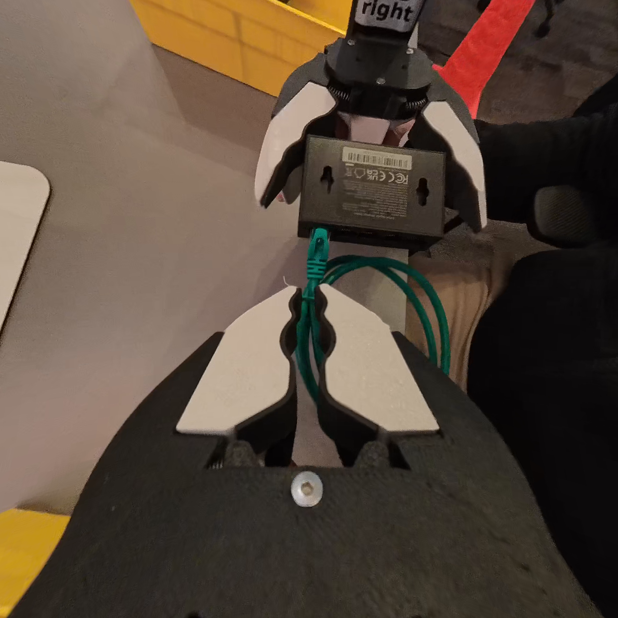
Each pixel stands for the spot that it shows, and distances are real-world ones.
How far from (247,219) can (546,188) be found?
1.141 ft

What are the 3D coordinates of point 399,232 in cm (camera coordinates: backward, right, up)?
(-14.1, 4.9, 4.2)

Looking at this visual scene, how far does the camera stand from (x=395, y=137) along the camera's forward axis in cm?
19.7

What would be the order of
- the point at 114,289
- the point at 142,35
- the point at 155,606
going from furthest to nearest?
the point at 142,35 > the point at 114,289 > the point at 155,606

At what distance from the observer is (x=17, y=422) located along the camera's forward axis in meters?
0.234

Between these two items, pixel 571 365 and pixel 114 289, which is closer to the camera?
pixel 571 365

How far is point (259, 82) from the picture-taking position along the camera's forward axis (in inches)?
13.06

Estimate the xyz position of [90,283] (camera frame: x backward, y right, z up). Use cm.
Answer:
(-26.7, -22.4, 2.6)

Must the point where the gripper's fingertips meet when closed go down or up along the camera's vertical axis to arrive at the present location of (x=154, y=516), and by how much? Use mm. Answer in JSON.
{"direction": "down", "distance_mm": 47}

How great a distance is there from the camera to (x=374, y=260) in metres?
0.182

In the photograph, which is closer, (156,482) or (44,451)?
(156,482)

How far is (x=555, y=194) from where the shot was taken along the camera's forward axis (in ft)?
0.972

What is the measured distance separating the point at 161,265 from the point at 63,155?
16.9 centimetres

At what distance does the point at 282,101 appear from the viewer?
0.159m

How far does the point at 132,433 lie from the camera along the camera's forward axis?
0.062 m

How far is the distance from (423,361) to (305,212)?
0.097 m

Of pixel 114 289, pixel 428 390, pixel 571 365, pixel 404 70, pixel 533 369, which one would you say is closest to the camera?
pixel 428 390

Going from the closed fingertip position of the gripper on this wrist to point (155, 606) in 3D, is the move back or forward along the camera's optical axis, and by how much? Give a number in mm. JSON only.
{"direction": "back", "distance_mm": 106}

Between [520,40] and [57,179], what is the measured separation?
2.453m

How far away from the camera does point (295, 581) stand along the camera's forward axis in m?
0.039

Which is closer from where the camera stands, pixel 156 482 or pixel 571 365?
pixel 156 482

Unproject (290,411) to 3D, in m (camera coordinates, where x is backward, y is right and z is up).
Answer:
(-0.072, -0.005, -0.029)

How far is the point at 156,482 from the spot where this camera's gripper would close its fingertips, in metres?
0.105

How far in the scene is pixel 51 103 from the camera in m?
0.299

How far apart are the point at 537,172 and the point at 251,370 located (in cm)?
39.2

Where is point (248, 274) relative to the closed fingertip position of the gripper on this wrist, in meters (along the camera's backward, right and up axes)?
(-0.150, -0.068, 0.029)

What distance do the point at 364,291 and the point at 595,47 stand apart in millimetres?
2715
